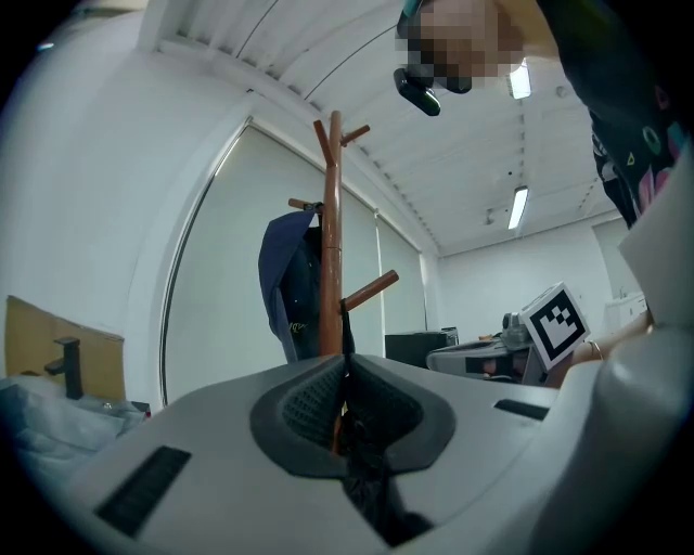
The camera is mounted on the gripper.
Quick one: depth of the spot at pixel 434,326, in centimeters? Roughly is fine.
Close to 317 centimeters.
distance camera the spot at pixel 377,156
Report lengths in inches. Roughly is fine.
Close to 69 inches.
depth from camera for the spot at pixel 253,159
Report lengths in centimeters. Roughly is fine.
Depth: 98 centimeters.
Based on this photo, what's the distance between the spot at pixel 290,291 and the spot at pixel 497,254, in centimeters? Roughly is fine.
Roughly 461 centimeters in a straight line.
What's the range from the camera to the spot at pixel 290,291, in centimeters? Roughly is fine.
Somewhere near 22 centimeters.
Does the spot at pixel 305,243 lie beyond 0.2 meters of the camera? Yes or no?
Yes
